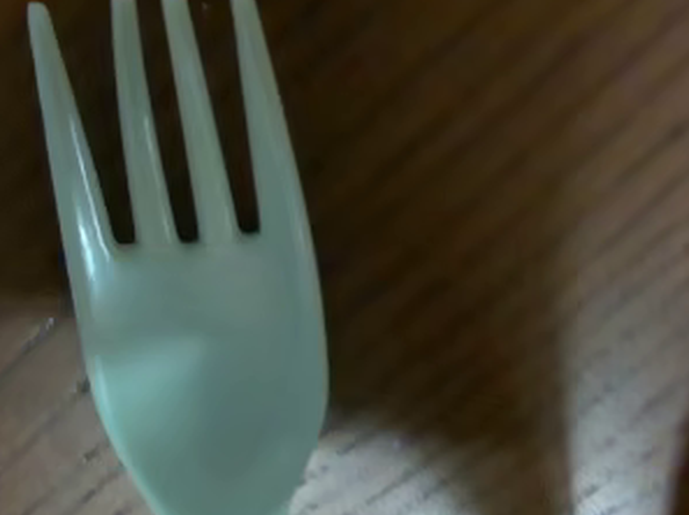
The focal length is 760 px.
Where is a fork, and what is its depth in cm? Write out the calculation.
Position in the image: (196, 314)
Edge pixels: (96, 404), (324, 364)
Size in the image = sqrt((324 - 96)**2 + (404 - 364)**2) = 231 px
Actual size ~ 2.5 cm
Distance = focal length * actual size / size in the image = 760 * 2.5 / 231 = 8.2 cm
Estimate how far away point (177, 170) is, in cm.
7.5
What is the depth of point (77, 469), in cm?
9.2
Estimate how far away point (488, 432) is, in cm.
8.9
